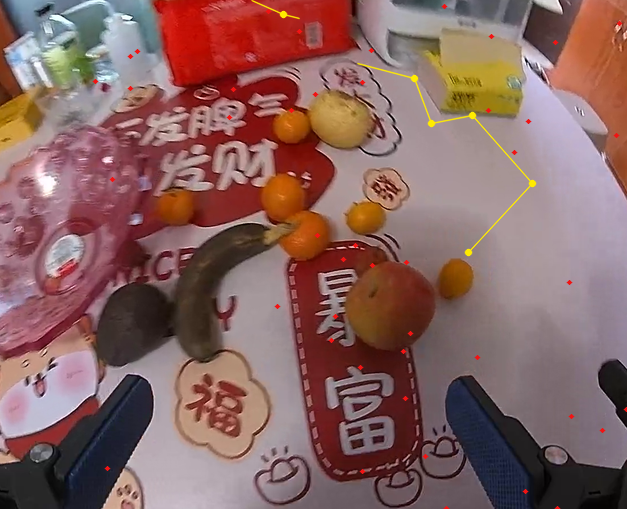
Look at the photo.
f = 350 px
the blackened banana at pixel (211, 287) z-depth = 291 mm
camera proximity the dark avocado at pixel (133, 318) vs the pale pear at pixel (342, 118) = the dark avocado
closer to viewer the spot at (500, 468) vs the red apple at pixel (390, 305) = the spot at (500, 468)
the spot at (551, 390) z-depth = 259 mm
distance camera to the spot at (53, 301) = 294 mm
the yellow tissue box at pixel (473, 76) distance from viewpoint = 397 mm
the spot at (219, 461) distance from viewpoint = 235 mm
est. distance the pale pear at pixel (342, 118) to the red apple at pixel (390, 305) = 209 mm
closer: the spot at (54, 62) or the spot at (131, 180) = the spot at (131, 180)
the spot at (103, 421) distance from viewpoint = 73 mm
